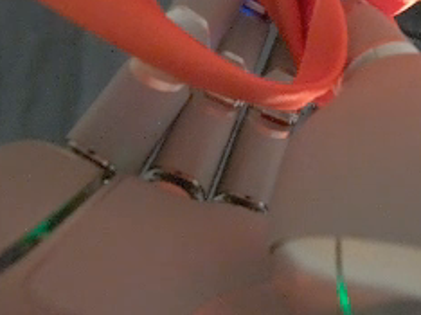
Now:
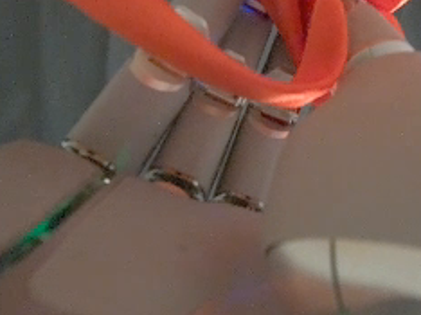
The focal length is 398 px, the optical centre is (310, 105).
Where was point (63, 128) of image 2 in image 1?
hidden
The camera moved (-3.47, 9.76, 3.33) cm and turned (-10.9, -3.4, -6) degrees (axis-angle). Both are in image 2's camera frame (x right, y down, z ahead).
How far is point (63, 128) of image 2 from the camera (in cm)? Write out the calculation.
Match in image 1: hidden, so can't triangulate
Depth by eye ≈ 73.3 cm
